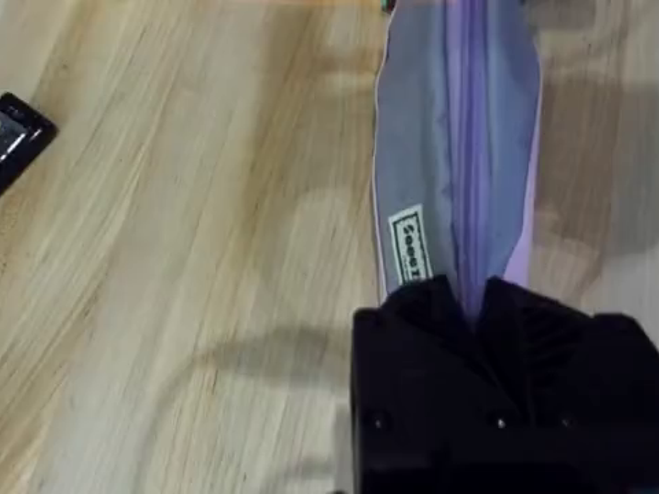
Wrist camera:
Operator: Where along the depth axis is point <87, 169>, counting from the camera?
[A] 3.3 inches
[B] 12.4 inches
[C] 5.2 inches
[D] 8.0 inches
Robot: B
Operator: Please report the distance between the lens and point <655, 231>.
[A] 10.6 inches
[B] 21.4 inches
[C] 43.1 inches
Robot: A
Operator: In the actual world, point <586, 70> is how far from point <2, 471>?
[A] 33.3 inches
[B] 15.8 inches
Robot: B
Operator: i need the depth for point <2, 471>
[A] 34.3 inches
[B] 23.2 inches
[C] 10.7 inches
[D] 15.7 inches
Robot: C
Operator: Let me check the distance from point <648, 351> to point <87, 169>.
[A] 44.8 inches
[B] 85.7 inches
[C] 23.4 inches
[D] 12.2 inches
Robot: D
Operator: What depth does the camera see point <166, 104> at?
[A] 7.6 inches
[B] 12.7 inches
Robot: B
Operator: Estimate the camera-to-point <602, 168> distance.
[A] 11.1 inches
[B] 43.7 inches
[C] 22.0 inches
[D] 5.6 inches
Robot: A
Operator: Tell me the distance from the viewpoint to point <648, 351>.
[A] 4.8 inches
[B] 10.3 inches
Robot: A
